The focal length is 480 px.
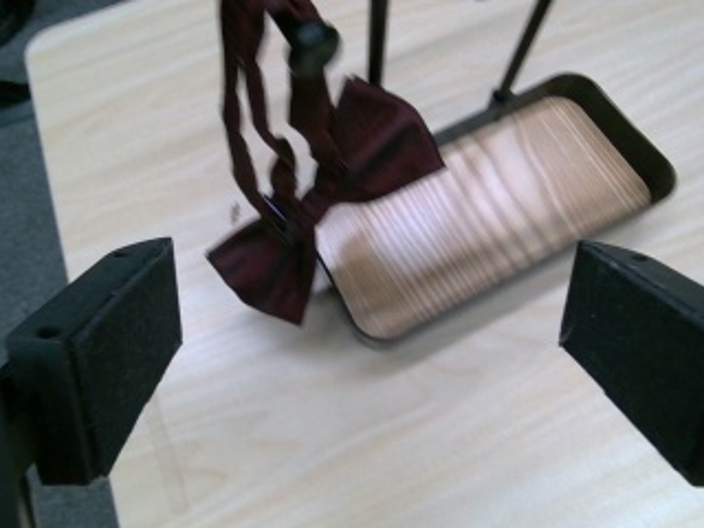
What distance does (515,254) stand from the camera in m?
0.278

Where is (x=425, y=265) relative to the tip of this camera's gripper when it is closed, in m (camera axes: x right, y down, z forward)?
(0.036, -0.001, 0.165)

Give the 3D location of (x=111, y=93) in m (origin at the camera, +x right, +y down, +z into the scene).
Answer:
(-0.178, -0.126, 0.347)

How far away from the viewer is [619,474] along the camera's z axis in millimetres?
243

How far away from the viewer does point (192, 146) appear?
32.6 centimetres

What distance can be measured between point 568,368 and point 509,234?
0.081 m

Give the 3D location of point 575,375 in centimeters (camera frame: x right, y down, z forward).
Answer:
(12.1, 6.0, 26.1)

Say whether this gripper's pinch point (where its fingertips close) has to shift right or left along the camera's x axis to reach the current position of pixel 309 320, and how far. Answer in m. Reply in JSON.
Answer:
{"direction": "left", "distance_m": 0.032}

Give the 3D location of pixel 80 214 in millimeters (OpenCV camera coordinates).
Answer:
(-181, -33, 311)

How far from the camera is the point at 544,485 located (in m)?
0.242

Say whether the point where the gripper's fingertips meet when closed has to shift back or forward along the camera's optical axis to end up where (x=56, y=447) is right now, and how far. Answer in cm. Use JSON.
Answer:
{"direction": "back", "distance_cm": 4.5}

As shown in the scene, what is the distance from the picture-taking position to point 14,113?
1152 millimetres

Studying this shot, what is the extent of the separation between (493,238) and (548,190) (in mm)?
48

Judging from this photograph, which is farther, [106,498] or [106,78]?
[106,498]

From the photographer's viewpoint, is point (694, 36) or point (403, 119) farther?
point (694, 36)

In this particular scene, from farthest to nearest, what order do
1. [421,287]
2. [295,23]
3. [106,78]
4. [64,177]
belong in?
[106,78]
[64,177]
[421,287]
[295,23]

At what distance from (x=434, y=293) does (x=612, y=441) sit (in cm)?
11.8

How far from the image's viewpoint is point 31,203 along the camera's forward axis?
1054 millimetres

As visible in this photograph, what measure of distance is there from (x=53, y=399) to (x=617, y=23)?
1.363 feet

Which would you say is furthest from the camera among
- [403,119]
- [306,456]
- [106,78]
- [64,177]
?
[106,78]

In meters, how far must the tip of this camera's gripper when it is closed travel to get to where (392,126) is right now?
0.103

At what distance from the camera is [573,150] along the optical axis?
0.301 m

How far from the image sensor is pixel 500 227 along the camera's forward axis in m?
0.284

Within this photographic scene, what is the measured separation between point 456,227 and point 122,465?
229 millimetres

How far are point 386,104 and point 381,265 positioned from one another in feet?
0.348

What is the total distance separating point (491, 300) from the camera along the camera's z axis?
27.8cm

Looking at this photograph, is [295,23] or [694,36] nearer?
[295,23]
